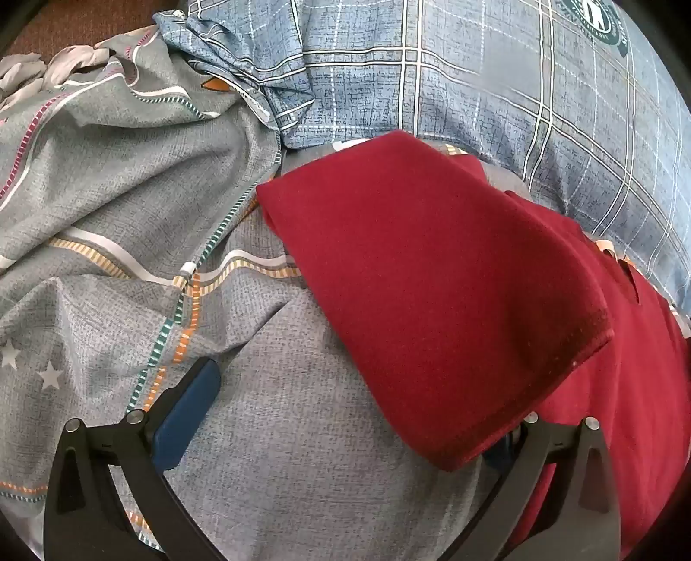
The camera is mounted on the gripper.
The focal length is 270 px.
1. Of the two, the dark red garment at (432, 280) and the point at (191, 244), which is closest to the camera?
the dark red garment at (432, 280)
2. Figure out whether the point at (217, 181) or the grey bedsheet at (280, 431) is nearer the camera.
The grey bedsheet at (280, 431) is the nearer one.
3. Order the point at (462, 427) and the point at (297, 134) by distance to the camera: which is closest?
The closer one is the point at (462, 427).
